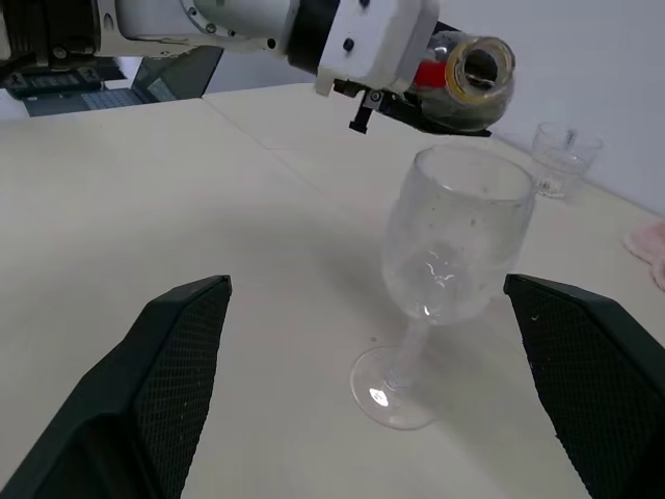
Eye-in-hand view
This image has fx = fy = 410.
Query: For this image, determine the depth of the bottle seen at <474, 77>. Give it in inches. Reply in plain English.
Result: Somewhere near 8.0 inches.
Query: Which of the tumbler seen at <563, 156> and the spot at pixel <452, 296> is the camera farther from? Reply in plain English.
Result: the tumbler seen at <563, 156>
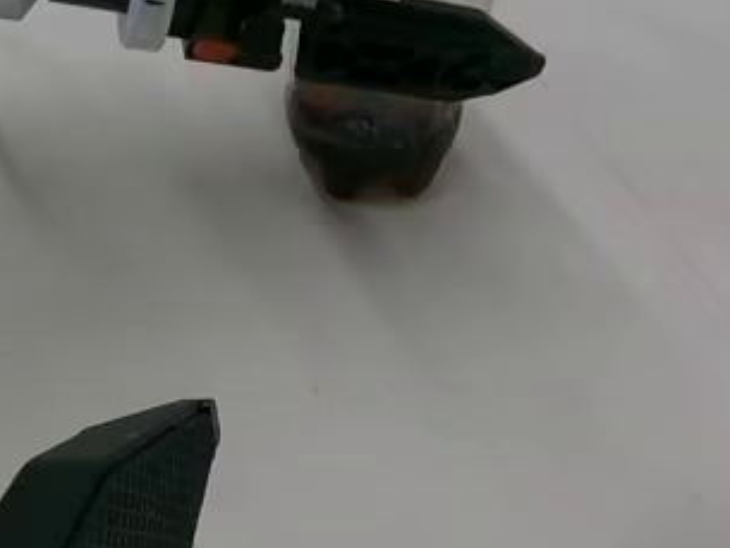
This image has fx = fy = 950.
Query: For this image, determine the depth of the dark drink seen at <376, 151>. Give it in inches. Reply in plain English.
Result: Somewhere near 13.3 inches.
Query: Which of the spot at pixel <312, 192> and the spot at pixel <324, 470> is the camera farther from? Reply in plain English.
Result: the spot at pixel <312, 192>
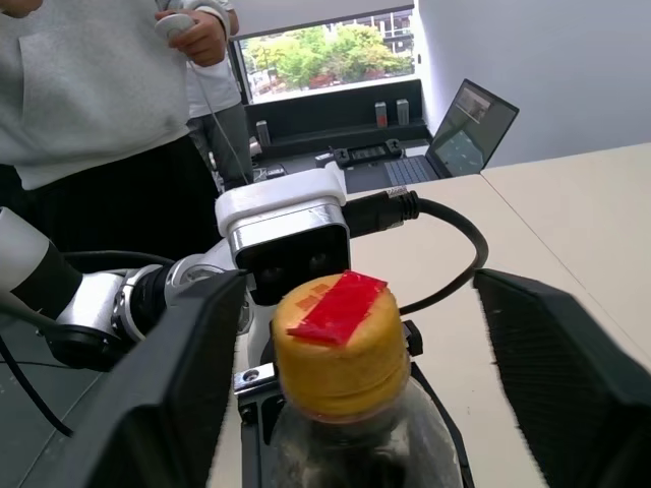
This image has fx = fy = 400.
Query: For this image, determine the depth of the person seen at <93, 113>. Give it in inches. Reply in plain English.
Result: Somewhere near 22.7 inches.
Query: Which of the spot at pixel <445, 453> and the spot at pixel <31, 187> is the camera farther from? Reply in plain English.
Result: the spot at pixel <31, 187>
